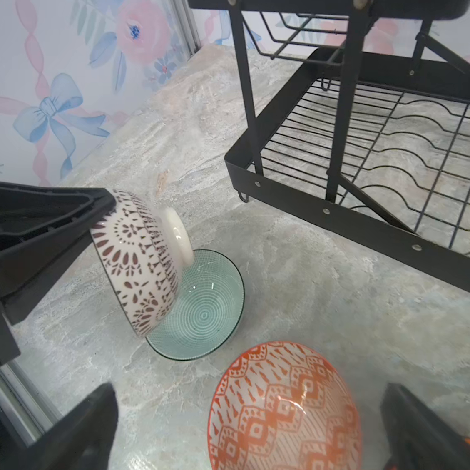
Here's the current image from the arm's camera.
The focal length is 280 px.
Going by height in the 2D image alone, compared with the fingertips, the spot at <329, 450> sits lower.
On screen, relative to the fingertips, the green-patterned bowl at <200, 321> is higher.
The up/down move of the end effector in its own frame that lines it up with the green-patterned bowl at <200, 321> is 138 millimetres down.
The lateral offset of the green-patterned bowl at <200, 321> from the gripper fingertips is 54 millimetres to the left.
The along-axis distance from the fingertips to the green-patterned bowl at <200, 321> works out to 188 millimetres.
